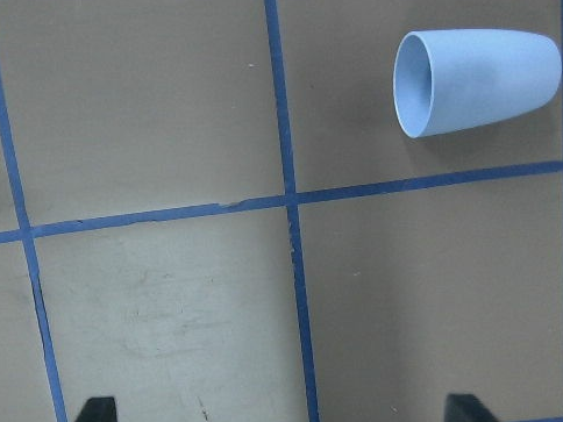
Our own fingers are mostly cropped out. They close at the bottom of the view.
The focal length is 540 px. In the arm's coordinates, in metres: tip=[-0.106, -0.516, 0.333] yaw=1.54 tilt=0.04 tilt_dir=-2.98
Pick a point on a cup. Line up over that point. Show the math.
Cup: at (460, 78)
Going straight down, the gripper lands at: (265, 256)
Offset right in the picture ≈ 0.138 m
Offset up in the picture ≈ 0.135 m
Picture right, in the arm's axes = (cos(yaw), sin(yaw)) = (cos(1.54), sin(1.54)) = (0.031, 1.000)
Picture up, in the arm's axes = (-sin(yaw), cos(yaw)) = (-1.000, 0.031)
Move = offset right · picture right + offset up · picture up = 0.138 · (0.031, 1.000) + 0.135 · (-1.000, 0.031) = (-0.131, 0.142) m
Goal = tip + move = (-0.106, -0.516) + (-0.131, 0.142) = (-0.237, -0.374) m
Length of the move = √((-0.131)² + 0.142²) = 0.193 m
Lined up before moving (within 0.02 m)? 0.193 ≥ 0.02, so no
